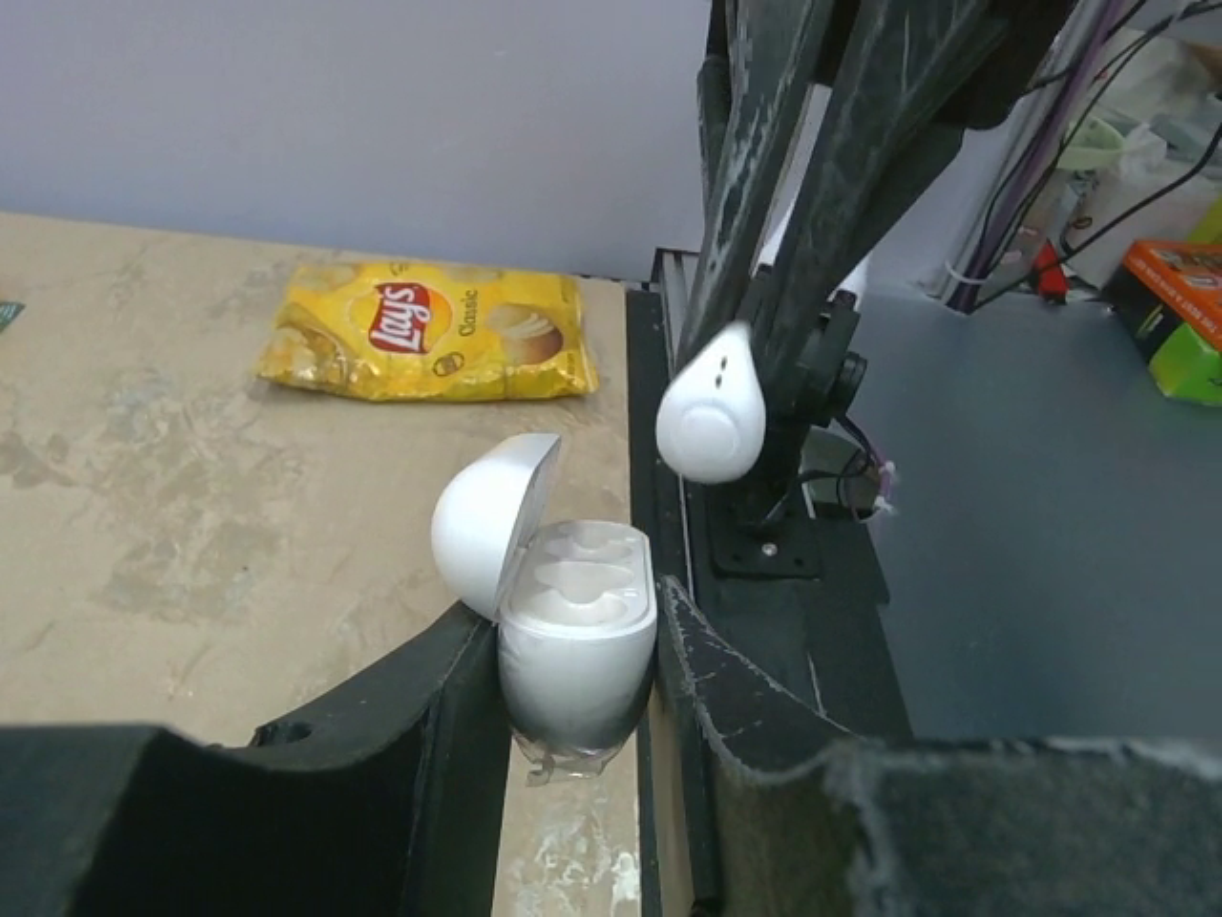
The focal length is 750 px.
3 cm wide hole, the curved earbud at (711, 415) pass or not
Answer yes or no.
yes
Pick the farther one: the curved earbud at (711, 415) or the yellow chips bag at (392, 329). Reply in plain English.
It's the yellow chips bag.
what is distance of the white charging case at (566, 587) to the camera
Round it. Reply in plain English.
Roughly 11 cm.
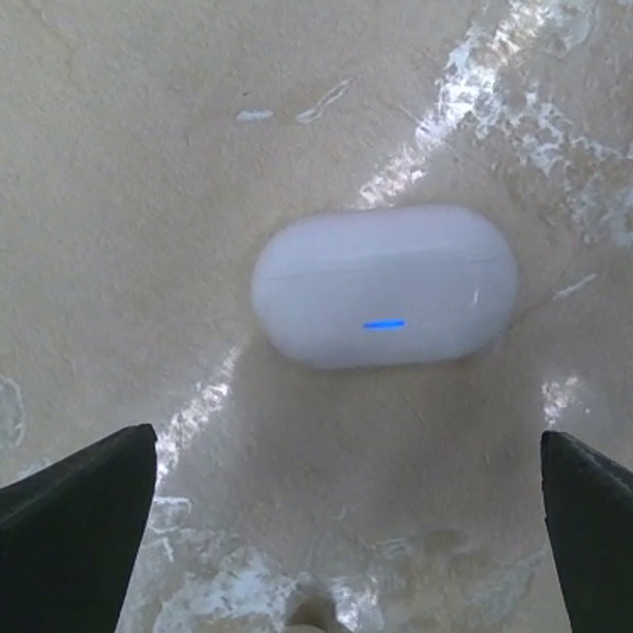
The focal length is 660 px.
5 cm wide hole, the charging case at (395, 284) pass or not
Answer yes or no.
yes
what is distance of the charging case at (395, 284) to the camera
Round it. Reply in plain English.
Roughly 16 cm.
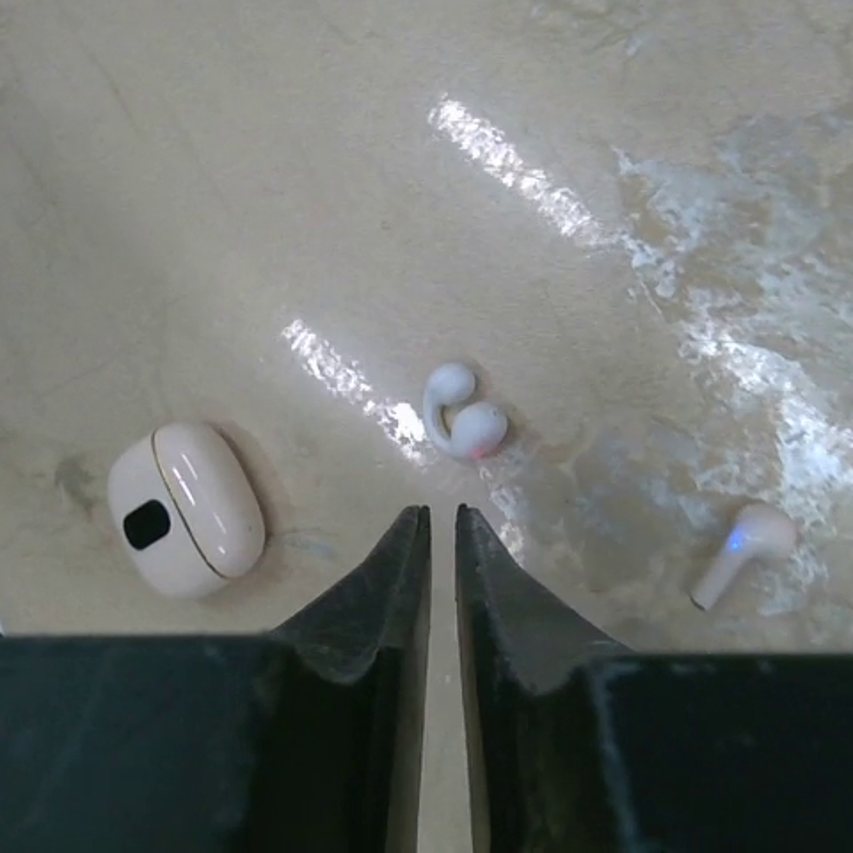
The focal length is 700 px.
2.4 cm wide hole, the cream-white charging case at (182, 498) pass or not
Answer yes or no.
no
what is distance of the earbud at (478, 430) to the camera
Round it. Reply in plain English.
Roughly 20 cm.
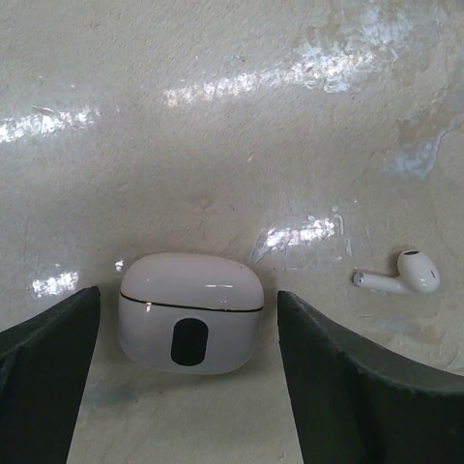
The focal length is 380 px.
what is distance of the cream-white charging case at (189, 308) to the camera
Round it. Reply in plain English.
Roughly 13 cm.
